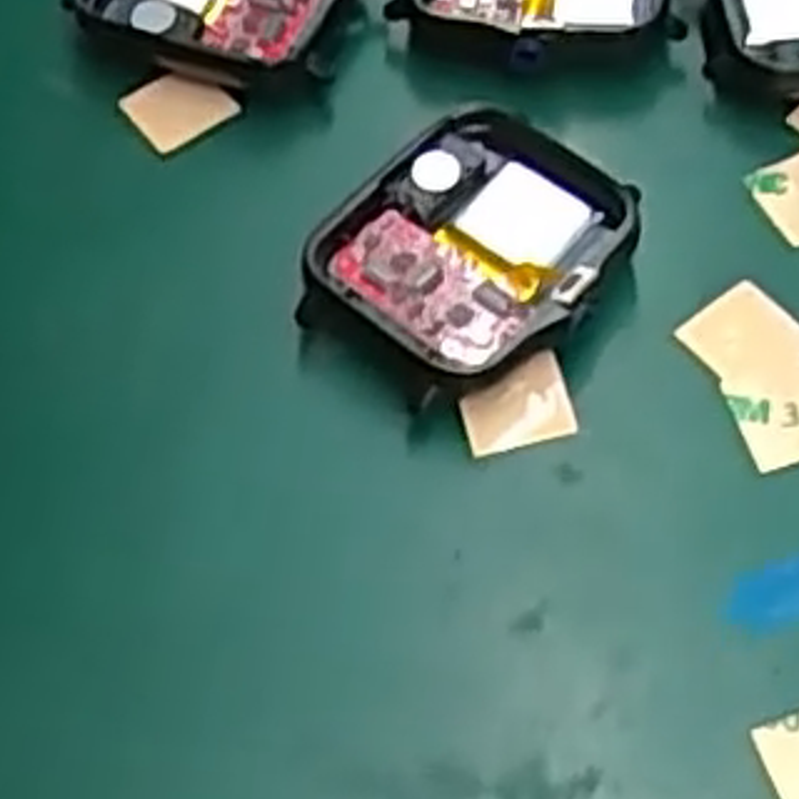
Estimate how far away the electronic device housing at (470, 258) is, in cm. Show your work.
Edges: (599, 168), (415, 409)
True size ≈ 4.5 cm
Size in the image = sqrt((599 - 415)^2 + (409 - 168)^2) = 303 px
Focal length ≈ 1570 px
Distance from the camera = focal length * true size / size in the image = 1570 * 4.5 / 303 = 23.3 cm
